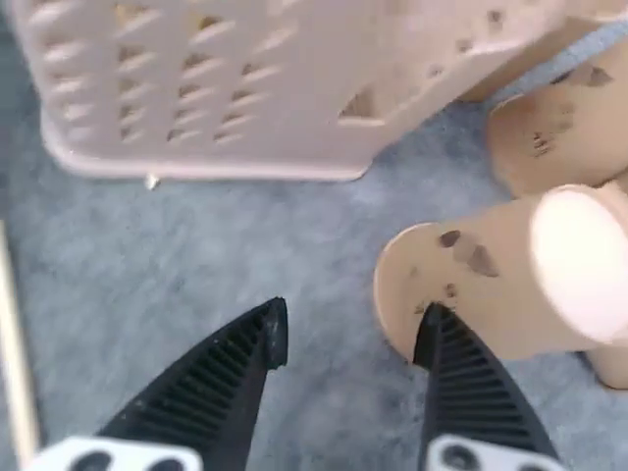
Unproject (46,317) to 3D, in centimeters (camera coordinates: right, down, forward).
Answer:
(-10.0, 2.9, 16.1)

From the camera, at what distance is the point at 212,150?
0.570 feet

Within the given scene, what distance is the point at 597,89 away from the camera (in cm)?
20.6

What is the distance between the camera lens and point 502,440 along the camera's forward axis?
81 millimetres

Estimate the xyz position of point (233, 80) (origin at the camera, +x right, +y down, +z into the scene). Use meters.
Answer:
(-0.026, -0.044, 0.126)

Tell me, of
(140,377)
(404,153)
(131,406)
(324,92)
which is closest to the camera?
(131,406)

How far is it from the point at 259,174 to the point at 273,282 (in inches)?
1.89

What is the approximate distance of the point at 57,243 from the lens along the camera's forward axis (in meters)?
0.167

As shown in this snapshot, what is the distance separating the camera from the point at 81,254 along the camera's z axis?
16.9cm

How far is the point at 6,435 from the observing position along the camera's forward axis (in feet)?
0.490

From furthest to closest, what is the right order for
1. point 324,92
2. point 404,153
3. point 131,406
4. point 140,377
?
1. point 404,153
2. point 140,377
3. point 324,92
4. point 131,406

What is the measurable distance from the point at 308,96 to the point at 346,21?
0.036 m

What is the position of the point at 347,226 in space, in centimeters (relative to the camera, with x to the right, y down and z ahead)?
(1.2, -0.5, 20.7)

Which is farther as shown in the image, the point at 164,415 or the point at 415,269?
the point at 415,269

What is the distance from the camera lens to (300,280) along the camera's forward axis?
0.193 metres

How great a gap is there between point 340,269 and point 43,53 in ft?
0.442

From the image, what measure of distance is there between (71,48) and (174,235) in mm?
88

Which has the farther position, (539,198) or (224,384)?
(539,198)

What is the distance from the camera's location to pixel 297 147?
0.181 m

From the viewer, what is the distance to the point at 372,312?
201mm

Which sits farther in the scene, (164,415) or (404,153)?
(404,153)

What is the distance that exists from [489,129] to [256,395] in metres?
0.209

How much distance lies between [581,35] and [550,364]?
6.24 inches
